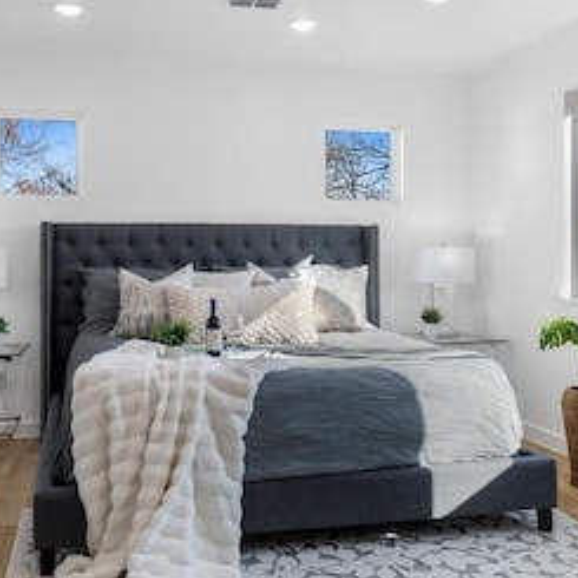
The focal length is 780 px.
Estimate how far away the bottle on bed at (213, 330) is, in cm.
378.7
